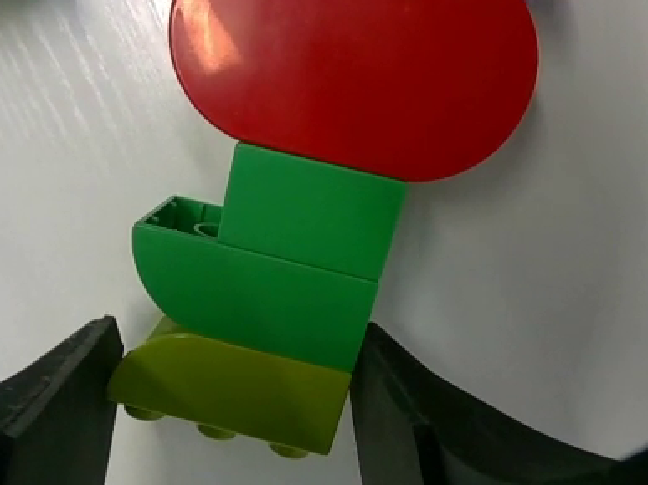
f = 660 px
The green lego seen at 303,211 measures 0.7 in across.
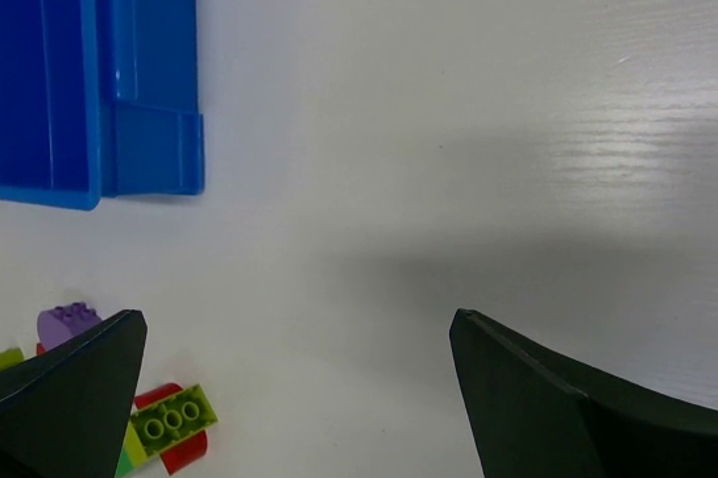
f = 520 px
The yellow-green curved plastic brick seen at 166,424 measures 1.3 in across.
